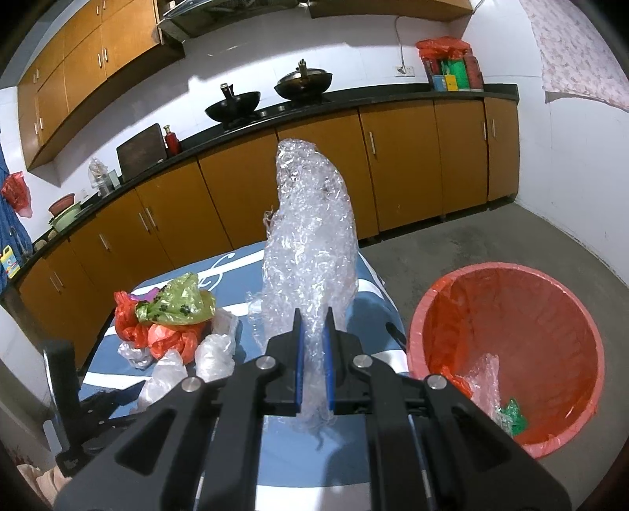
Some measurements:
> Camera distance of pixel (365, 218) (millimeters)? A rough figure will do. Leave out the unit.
1208
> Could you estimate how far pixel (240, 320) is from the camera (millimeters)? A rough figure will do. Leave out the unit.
331
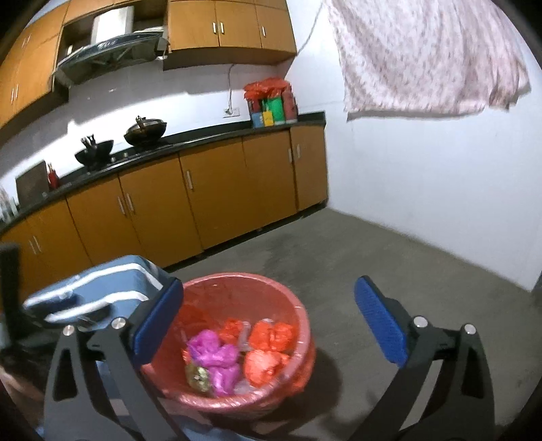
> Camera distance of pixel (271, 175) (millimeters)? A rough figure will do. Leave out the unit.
1449
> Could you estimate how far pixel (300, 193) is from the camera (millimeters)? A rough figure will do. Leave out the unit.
1636
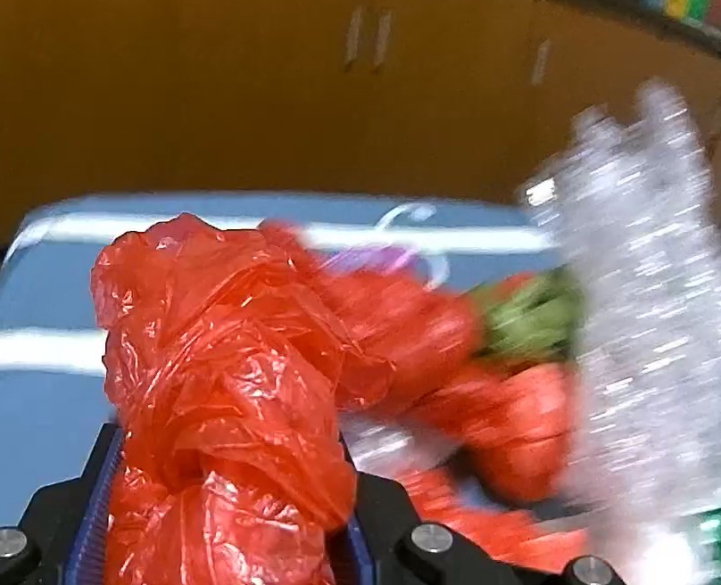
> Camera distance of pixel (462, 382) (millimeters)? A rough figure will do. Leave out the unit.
209
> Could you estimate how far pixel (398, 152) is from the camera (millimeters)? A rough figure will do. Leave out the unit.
1154
